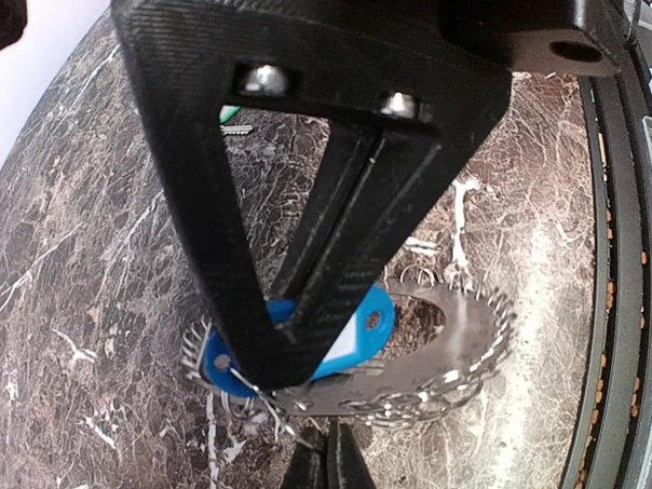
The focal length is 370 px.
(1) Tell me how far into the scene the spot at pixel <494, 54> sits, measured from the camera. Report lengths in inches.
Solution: approx. 2.0 inches
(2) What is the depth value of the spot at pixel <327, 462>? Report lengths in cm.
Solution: approx. 7.3 centimetres
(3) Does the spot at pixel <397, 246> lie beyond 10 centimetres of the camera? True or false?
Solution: false
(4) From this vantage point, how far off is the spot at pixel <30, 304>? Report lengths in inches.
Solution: approx. 11.3 inches
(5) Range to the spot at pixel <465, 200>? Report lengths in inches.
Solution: approx. 9.1 inches
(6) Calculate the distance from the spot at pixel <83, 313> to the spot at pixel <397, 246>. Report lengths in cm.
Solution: approx. 30.2 centimetres
